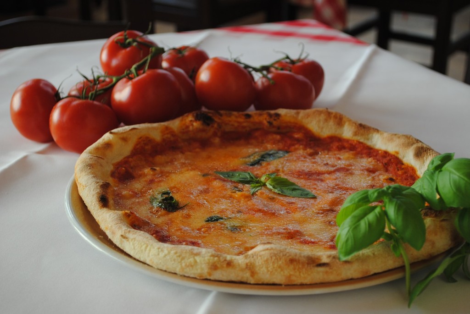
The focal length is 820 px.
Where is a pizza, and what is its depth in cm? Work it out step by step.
Location: (247, 216)
Edge pixels: (80, 190), (447, 213)
Size in pixels = √((447 - 80)² + (213 - 190)²) = 368 px
Physical size ≈ 31.0 cm
Depth = focal length × physical size / size in pixels = 820 × 31.0 / 368 = 69.1 cm
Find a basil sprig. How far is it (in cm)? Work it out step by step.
Location: (268, 182)
Edge pixels: (215, 171), (315, 195)
Size in pixels = √((315 - 215)² + (195 - 171)²) = 103 px
Physical size ≈ 8.7 cm
Depth = focal length × physical size / size in pixels = 820 × 8.7 / 103 = 69.3 cm
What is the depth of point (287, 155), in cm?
76.4
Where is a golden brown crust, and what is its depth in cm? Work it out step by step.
Location: (261, 255)
Edge pixels: (78, 188), (450, 221)
Size in pixels = √((450 - 78)² + (221 - 188)²) = 373 px
Physical size ≈ 27.4 cm
Depth = focal length × physical size / size in pixels = 820 × 27.4 / 373 = 60.2 cm
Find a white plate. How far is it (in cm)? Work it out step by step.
Location: (121, 256)
Edge pixels: (74, 225), (437, 259)
Size in pixels = √((437 - 74)² + (259 - 225)²) = 365 px
Physical size ≈ 25.5 cm
Depth = focal length × physical size / size in pixels = 820 × 25.5 / 365 = 57.3 cm
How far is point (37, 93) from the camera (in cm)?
80.2
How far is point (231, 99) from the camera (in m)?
0.838
